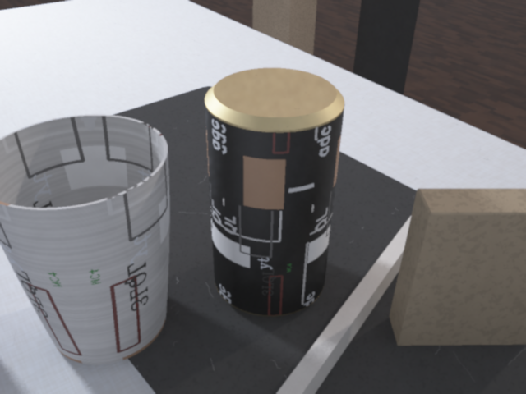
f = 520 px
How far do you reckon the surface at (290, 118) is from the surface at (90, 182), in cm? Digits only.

12.1

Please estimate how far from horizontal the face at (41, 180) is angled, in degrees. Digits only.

85

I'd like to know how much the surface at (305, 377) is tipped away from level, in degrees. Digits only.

0

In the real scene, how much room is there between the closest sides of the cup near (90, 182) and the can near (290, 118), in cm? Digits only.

2.0

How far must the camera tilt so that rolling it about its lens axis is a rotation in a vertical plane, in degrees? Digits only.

35

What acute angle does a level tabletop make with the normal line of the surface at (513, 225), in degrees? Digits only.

0

